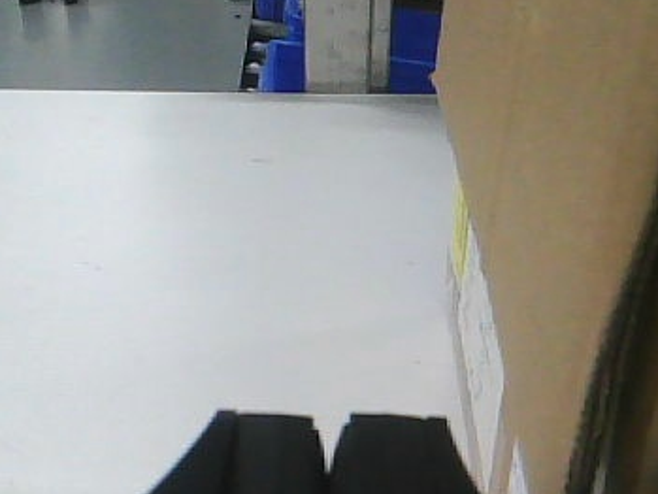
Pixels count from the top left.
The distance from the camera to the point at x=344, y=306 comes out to 46.2 cm.
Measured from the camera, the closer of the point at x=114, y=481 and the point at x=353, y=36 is the point at x=114, y=481.
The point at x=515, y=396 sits 17.4 cm from the camera.
